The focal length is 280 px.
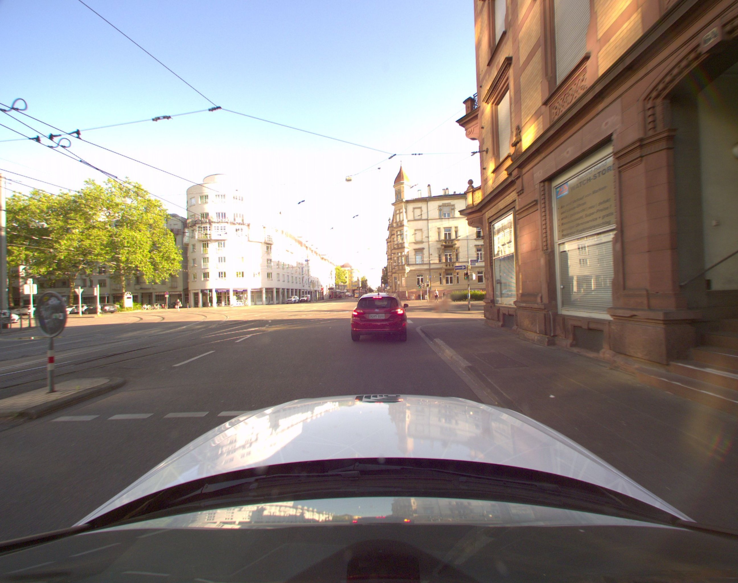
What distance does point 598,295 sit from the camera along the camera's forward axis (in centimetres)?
540

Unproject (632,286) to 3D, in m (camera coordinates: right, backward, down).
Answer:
(4.09, -4.38, -0.05)

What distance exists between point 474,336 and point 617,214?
4579mm

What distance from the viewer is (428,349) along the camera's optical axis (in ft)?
24.3

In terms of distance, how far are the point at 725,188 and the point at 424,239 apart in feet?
150

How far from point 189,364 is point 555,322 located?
27.8ft

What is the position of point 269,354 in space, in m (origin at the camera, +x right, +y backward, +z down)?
(-2.60, -6.89, 1.60)

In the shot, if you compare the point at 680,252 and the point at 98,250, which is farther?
the point at 98,250

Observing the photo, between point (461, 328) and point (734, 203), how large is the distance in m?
6.76

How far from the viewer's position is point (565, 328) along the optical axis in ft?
20.4

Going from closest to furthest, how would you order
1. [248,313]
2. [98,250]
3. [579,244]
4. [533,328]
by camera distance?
[579,244]
[533,328]
[248,313]
[98,250]

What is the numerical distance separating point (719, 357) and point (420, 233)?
47337 millimetres

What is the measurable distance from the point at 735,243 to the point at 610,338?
6.84 feet

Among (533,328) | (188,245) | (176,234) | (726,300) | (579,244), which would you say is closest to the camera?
(726,300)

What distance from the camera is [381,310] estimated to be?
25.6 feet

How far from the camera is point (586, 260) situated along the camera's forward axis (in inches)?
224

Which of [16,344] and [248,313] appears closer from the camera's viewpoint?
[16,344]

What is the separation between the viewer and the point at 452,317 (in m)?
15.8

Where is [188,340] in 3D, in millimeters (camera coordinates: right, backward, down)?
(-6622, -9832, 1775)

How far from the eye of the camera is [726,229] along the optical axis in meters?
4.09

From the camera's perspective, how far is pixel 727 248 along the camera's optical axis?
409cm

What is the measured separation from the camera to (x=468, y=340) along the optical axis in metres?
7.52

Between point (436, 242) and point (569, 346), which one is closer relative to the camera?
point (569, 346)
